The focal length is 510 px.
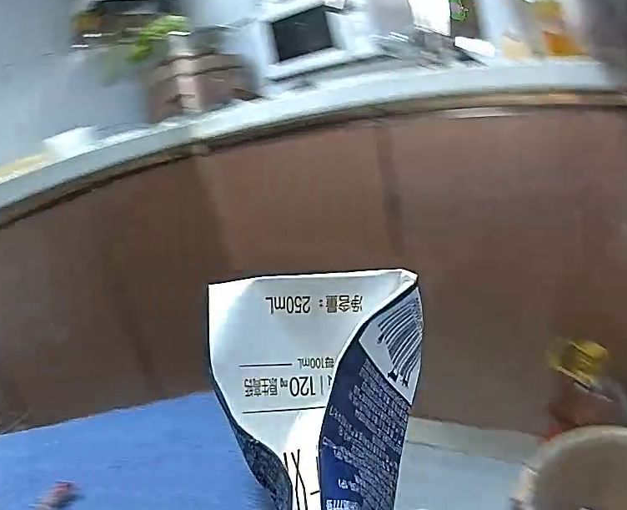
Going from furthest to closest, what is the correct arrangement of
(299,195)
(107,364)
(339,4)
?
(339,4) > (299,195) > (107,364)

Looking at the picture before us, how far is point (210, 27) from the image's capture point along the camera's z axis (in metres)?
1.483

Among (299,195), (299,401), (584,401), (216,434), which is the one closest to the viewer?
(299,401)

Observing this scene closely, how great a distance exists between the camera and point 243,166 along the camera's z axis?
3.665 feet

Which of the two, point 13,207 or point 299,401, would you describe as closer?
point 299,401

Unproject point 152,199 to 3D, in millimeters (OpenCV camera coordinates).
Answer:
(-338, -131, 1057)

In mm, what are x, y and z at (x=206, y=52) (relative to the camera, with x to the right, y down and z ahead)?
(-326, -645, 1492)

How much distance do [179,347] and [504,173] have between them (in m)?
0.758

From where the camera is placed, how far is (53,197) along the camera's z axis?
2.821 feet

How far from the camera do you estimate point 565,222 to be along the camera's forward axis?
795 mm

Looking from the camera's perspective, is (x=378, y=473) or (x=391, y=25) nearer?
(x=378, y=473)

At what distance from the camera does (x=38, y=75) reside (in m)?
1.364

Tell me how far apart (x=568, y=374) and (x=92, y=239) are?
2.924 feet

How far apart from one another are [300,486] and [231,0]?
5.998 feet

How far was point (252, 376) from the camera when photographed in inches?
4.49

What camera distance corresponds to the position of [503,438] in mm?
985

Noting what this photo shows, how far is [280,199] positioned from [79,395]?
566 millimetres

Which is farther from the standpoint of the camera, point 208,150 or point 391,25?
point 391,25

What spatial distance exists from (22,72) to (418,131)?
46.76 inches

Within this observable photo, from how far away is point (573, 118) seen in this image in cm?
73.6

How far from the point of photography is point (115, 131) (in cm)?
161.1

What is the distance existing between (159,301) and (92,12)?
1.060 metres

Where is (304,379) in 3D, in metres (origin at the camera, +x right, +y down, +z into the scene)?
(-0.002, 0.028, 0.113)
